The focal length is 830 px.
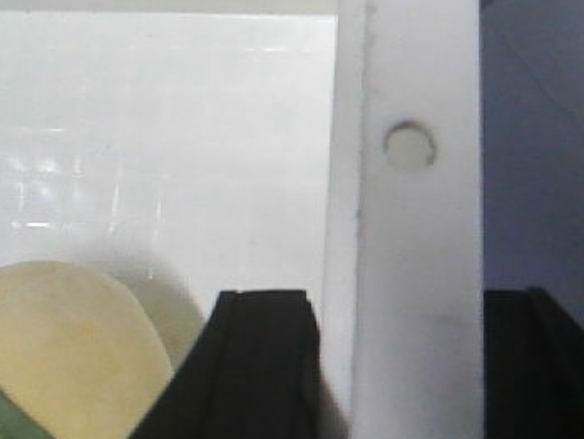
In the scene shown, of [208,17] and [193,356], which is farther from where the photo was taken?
[208,17]

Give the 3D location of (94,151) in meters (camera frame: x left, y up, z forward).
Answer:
(0.077, 0.027, 0.339)

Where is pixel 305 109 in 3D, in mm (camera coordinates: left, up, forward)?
(-5, 44, 330)

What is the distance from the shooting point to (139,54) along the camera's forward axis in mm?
342

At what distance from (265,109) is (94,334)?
0.371ft

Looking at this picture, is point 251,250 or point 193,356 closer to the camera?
point 193,356

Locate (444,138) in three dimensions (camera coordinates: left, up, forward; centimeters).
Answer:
(-1.6, 0.8, 8.6)

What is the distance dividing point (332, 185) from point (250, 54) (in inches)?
9.81

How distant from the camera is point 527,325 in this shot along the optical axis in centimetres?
9.8

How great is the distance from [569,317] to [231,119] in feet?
0.797

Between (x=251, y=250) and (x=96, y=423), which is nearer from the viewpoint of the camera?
(x=96, y=423)

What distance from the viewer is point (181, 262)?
12.91 inches

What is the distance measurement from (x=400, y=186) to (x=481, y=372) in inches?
0.78

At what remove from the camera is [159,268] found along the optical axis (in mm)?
329

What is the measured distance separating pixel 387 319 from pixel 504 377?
0.018 meters

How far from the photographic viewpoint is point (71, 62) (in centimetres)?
35.1

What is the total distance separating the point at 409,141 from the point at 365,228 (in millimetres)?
10

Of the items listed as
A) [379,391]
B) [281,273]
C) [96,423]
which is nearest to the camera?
[379,391]

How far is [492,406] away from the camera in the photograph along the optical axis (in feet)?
0.286

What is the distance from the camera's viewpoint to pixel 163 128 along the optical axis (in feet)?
1.090

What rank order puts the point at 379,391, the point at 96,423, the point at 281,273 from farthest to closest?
1. the point at 281,273
2. the point at 96,423
3. the point at 379,391

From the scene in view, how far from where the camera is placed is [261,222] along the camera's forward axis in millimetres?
324

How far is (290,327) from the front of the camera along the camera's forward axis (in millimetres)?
101
